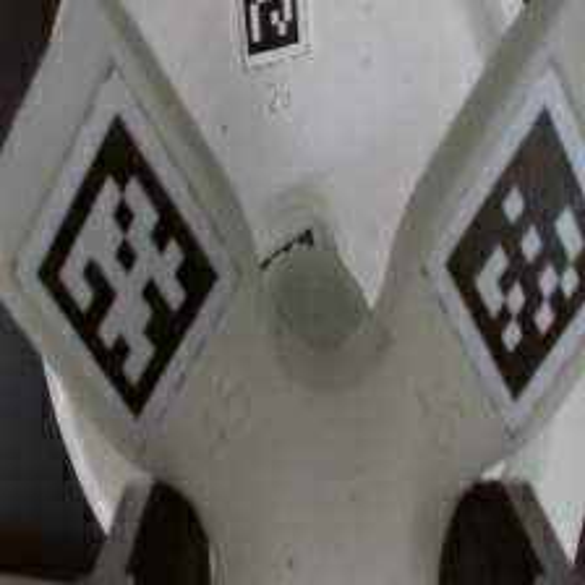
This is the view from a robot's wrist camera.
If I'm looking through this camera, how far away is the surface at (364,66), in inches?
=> The surface at (364,66) is at a depth of 6.2 inches.
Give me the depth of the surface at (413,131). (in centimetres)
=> The z-distance from the camera to the surface at (413,131) is 16.4 centimetres.
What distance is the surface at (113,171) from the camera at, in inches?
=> The camera is separated from the surface at (113,171) by 2.3 inches.
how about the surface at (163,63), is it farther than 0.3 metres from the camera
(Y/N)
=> N
